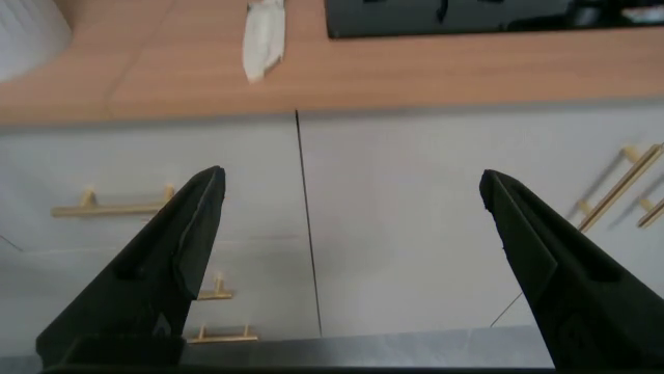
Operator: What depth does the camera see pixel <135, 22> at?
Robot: 37.6 centimetres.
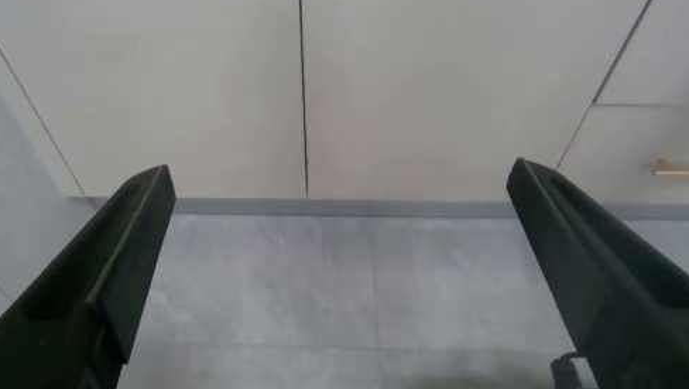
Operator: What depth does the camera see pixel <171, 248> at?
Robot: 90.4 centimetres.
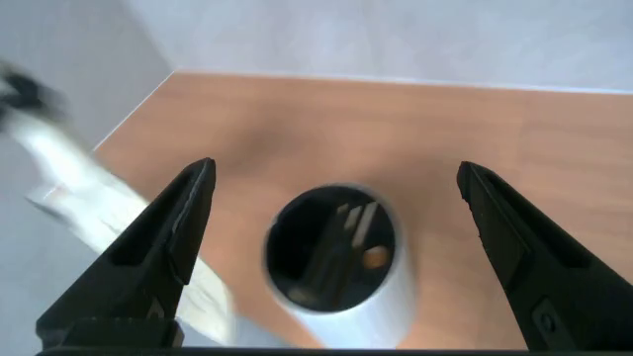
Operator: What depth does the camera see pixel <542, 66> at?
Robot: 59.9 centimetres.
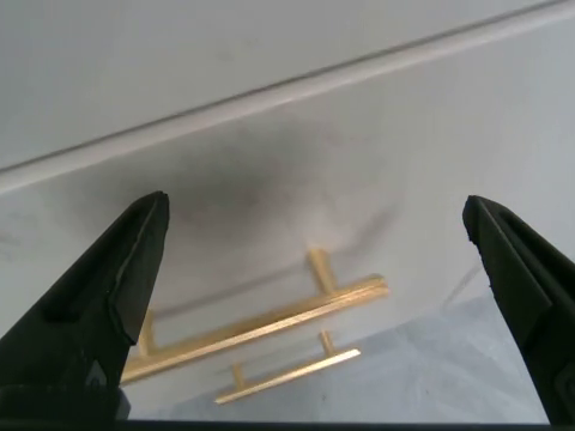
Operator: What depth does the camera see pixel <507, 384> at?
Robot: 56.4 centimetres.
